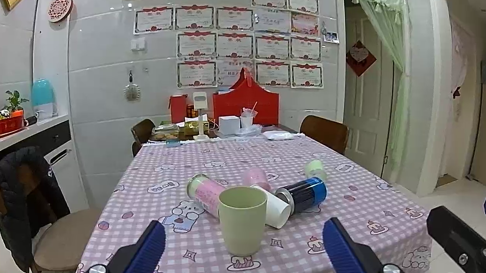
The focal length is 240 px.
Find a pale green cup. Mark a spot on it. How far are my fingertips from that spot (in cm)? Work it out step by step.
Where the fingertips would meet: at (242, 221), depth ≈ 13.1 cm
Pale green cup: at (239, 237), depth ≈ 36.4 cm
Ahead = object depth − fingertip depth = 36.4 − 13.1 = 23.3 cm
Right of the fingertips ≈ -0.5 cm
Down from the fingertips ≈ 9.0 cm
Straight-line distance = √(ahead² + right² + down²) = √(23.3² + (-0.5)² + 9.0²) = 25.0 cm
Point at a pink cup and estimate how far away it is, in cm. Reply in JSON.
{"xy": [254, 175], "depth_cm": 59.4}
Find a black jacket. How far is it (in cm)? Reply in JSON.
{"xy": [43, 199], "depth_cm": 86.1}
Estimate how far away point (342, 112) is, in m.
1.87
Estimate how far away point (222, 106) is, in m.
1.43
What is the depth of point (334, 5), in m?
1.55
